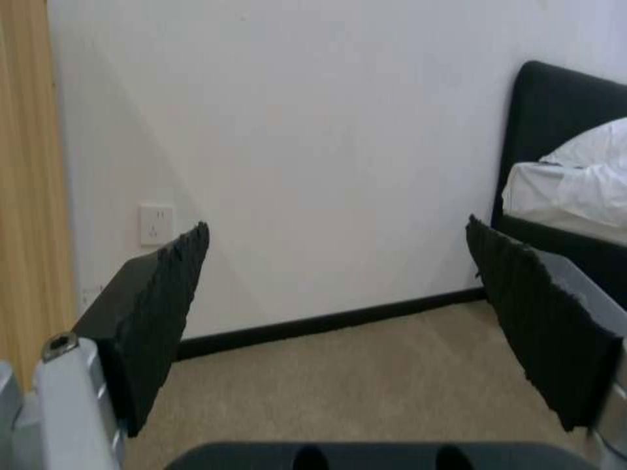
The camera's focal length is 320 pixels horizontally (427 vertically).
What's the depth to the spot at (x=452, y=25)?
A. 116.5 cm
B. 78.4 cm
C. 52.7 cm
A. 116.5 cm
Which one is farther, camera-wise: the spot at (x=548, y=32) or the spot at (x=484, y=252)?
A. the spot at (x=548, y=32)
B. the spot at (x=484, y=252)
A. the spot at (x=548, y=32)
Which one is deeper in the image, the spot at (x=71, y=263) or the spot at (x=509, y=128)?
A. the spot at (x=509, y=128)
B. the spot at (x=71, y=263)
A. the spot at (x=509, y=128)
